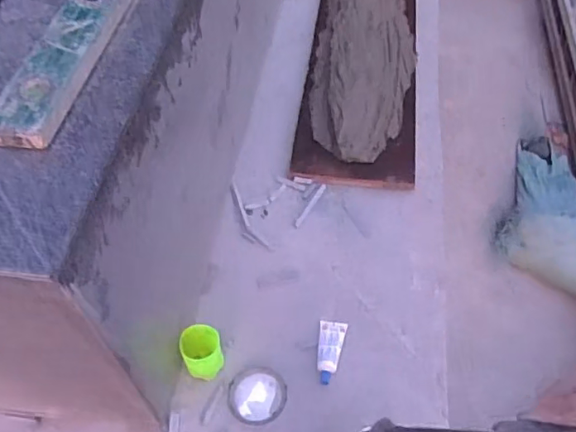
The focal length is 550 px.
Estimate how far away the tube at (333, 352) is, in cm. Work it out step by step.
Edges: (333, 321), (327, 385)
Real size: about 10.4 cm
Apparent size = sqrt((333 - 327)^2 + (385 - 321)^2) = 64 px
Distance from the camera = focal length * real size / apparent size = 550 * 10.4 / 64 = 89.4 cm
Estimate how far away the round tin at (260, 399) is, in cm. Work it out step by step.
Edges: (228, 396), (287, 396)
Real size: about 9.2 cm
Apparent size = 287 - 228 = 59 px
Distance from the camera = focal length * real size / apparent size = 550 * 9.2 / 59 = 85.8 cm
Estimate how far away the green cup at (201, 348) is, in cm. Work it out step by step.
Edges: (202, 323), (202, 380)
Real size: about 8.3 cm
Apparent size = 380 - 323 = 57 px
Distance from the camera = focal length * real size / apparent size = 550 * 8.3 / 57 = 80.1 cm
